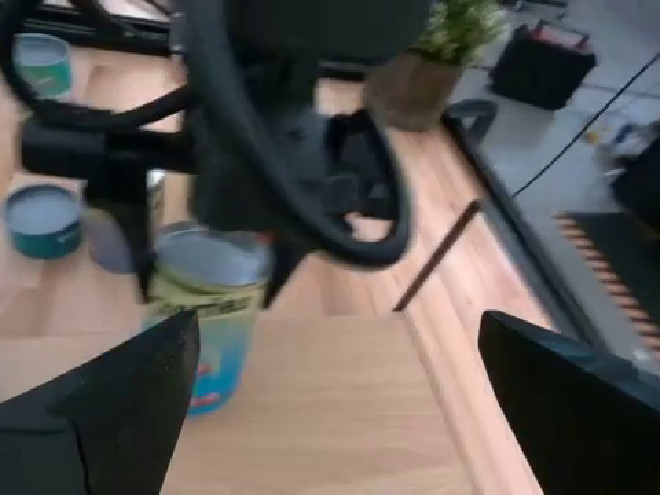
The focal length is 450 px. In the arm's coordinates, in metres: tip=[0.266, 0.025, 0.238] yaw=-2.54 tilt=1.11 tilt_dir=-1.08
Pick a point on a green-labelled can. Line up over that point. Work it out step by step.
Green-labelled can: pixel (40, 208)
Going straight down, the gripper lands: below the image
Offset right in the image ≈ -0.203 m
Offset up in the image ≈ 0.235 m
Image right, in the arm's axes = (cos(yaw), sin(yaw)) = (cos(-2.54), sin(-2.54)) = (-0.824, -0.566)
Image up, in the arm's axes = (-sin(yaw), cos(yaw)) = (0.566, -0.824)
Move = offset right × image right + offset up × image up = -0.203 × (-0.824, -0.566) + 0.235 × (0.566, -0.824) = (0.300, -0.079) m
New position = tip + move = (0.266, 0.025) + (0.300, -0.079) = (0.566, -0.054) m
Length of the move = √(0.300² + (-0.079)²) = 0.310 m
Lined up before moving (within 0.02 m)? 0.310 ≥ 0.02, so no
